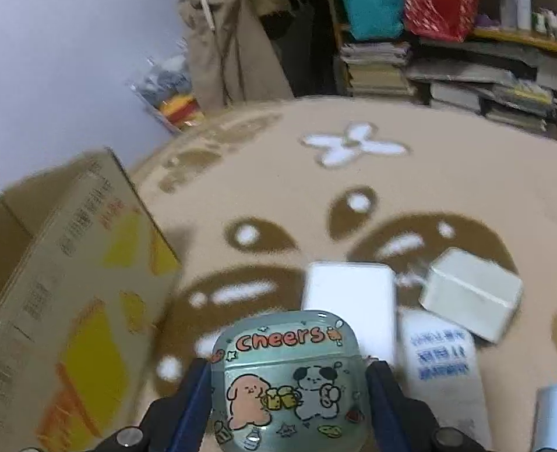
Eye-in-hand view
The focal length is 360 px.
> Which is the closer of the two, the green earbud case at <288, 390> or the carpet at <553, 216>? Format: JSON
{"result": "green earbud case"}
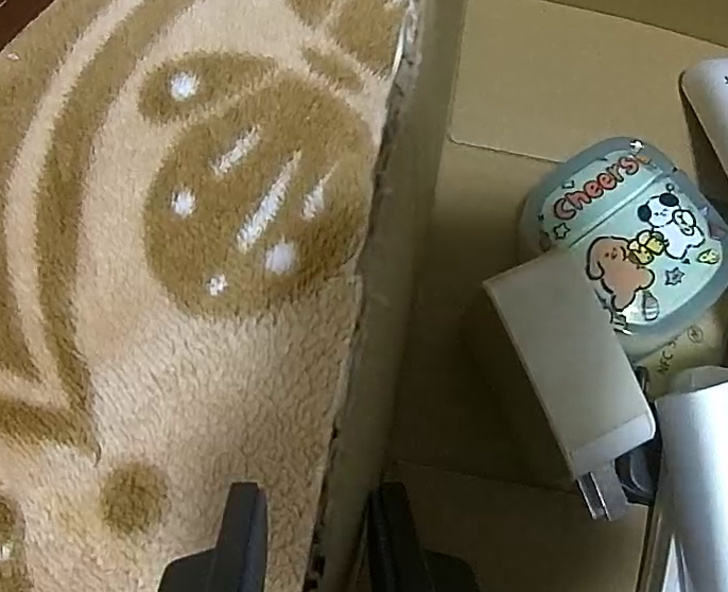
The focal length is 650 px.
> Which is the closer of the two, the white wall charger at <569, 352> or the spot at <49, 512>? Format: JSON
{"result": "white wall charger at <569, 352>"}
